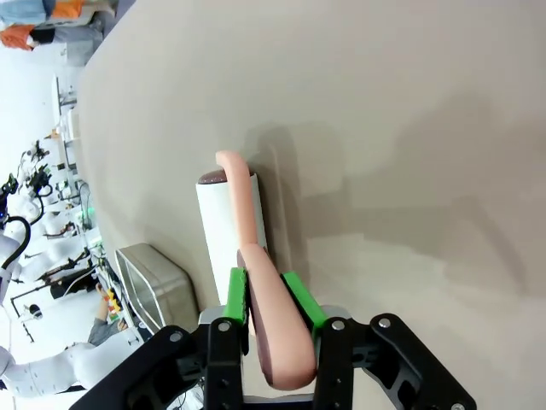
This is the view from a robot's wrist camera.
In this image, point [106, 34] is behind point [525, 312] by roughly 287.9 centimetres.
Of point [421, 22] and point [364, 202], the one nearer the lens is point [421, 22].
The camera's distance to point [307, 108] is greater than its distance to point [237, 378] by 9.7 centimetres.
The depth at point [370, 196] is 16.5 centimetres.
